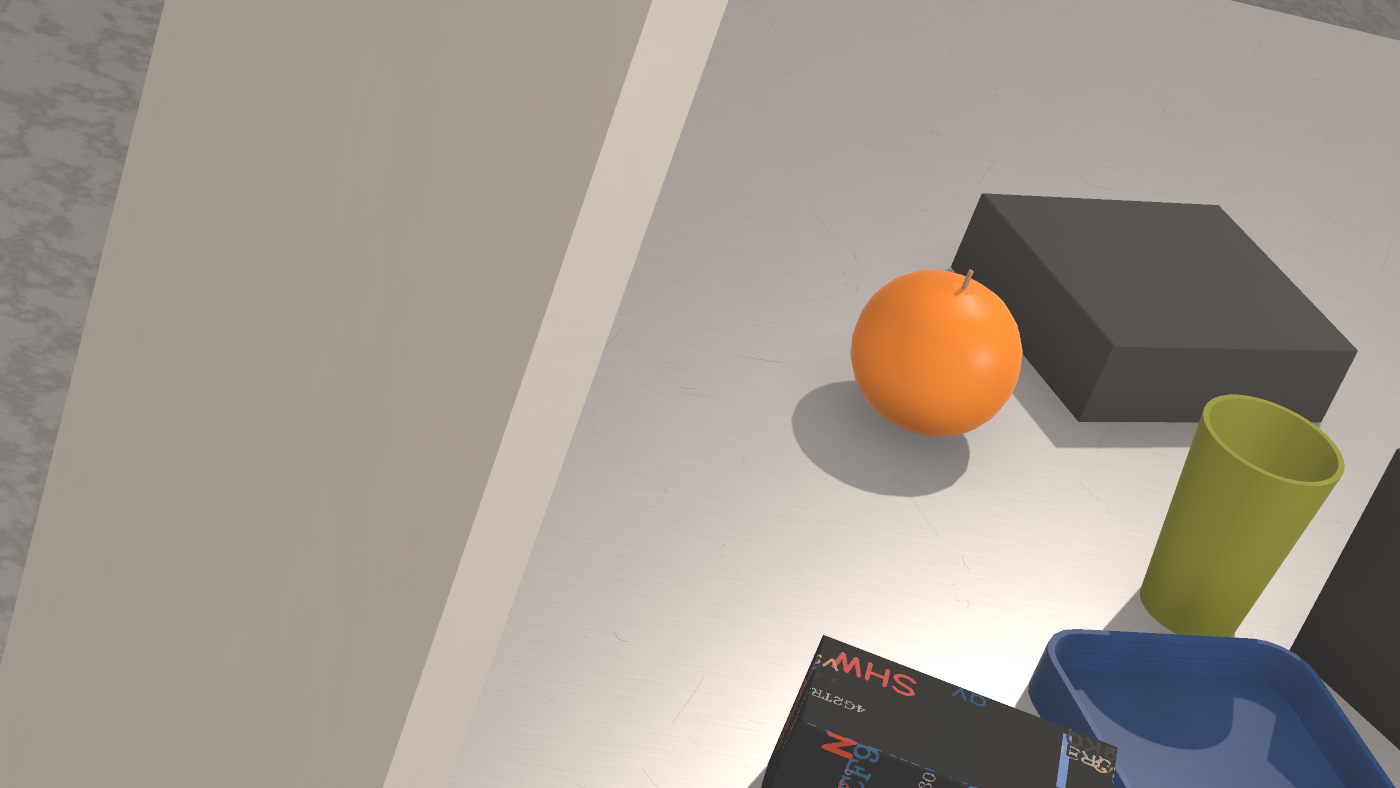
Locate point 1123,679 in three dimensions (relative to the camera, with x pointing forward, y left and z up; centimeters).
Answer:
(135.0, -19.1, -12.9)

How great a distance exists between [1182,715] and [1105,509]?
0.161 metres

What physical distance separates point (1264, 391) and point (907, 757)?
520 mm

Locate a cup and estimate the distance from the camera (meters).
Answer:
[1236, 513], 1.357 meters

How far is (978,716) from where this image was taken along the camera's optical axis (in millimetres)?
1173

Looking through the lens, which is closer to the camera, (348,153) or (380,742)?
(380,742)

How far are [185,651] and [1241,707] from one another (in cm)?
48.7

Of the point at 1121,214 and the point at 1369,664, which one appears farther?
the point at 1121,214

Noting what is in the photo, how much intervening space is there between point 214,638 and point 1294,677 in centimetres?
48.9

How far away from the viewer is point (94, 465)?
1.912 metres

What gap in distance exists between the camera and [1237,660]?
4.509ft

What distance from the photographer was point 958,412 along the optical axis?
1442 mm

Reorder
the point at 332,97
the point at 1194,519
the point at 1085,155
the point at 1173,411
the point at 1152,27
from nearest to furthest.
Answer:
the point at 332,97 < the point at 1194,519 < the point at 1173,411 < the point at 1085,155 < the point at 1152,27

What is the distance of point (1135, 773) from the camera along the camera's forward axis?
1.293m

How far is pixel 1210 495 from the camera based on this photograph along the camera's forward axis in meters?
1.362

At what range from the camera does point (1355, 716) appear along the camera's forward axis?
1.392m

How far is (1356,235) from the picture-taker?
6.047 ft

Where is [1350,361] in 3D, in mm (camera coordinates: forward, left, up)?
(1601, -347, 17)
